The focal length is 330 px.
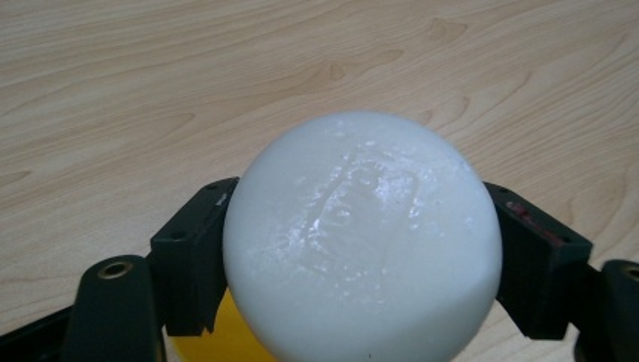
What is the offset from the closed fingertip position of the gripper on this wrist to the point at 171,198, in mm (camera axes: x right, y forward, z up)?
(-97, 79, -3)

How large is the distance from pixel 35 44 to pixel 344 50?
220mm

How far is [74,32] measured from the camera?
0.236 meters

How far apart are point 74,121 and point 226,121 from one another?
0.095m

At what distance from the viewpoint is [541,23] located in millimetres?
285

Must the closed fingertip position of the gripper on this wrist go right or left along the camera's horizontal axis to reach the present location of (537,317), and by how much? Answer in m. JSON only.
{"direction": "right", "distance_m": 0.037}

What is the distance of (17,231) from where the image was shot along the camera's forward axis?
17.7 centimetres

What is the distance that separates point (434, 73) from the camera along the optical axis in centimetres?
25.0

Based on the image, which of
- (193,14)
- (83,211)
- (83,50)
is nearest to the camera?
(83,211)

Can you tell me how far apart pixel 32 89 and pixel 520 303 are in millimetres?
287

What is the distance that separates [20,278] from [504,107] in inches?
12.56

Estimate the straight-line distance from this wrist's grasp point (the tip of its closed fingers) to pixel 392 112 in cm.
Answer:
13.8

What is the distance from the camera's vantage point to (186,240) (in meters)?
0.065

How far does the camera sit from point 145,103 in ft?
0.712

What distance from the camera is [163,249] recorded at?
66 mm

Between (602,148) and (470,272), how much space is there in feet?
0.800

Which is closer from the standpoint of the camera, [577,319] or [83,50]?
[577,319]

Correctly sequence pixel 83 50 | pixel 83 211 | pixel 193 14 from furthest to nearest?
pixel 193 14, pixel 83 50, pixel 83 211

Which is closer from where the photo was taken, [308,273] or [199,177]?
[308,273]

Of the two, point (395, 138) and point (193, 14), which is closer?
point (395, 138)

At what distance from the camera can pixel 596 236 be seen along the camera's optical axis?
0.679 feet

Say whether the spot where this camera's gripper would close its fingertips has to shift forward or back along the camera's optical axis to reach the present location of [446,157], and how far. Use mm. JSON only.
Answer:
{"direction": "back", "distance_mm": 34}

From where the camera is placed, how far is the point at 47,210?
183 mm

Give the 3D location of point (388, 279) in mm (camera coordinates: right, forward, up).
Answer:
(14, 67, -20)

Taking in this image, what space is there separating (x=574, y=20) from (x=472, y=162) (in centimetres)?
19.5

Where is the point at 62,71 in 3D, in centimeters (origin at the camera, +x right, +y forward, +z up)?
(-17.5, 22.1, 7.5)

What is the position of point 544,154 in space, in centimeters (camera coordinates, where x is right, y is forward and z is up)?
(15.9, 22.9, 1.9)
